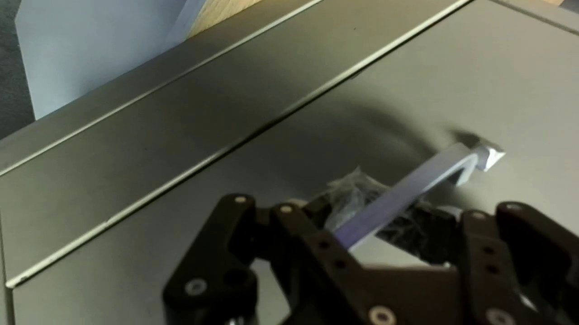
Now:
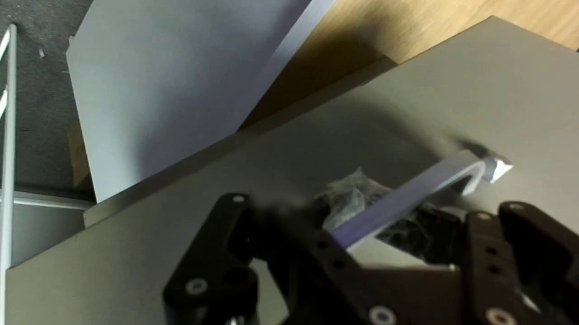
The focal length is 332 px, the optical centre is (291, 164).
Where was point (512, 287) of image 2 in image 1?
on the gripper
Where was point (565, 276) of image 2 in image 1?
on the gripper
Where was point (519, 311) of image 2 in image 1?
on the gripper
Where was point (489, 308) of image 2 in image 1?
on the gripper
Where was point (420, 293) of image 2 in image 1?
on the gripper
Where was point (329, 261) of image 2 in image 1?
on the gripper
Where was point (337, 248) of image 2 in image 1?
on the gripper
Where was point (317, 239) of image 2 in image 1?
on the gripper
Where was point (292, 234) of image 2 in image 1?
on the gripper
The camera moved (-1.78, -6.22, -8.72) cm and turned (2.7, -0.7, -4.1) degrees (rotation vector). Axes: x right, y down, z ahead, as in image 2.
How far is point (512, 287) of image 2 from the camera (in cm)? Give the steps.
Match in image 1: it moves with the camera, so can't triangulate
Depth by eye ≈ 8.0 cm
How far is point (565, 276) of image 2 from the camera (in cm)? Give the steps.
Match in image 1: it moves with the camera, so can't triangulate
Depth by eye ≈ 10.0 cm
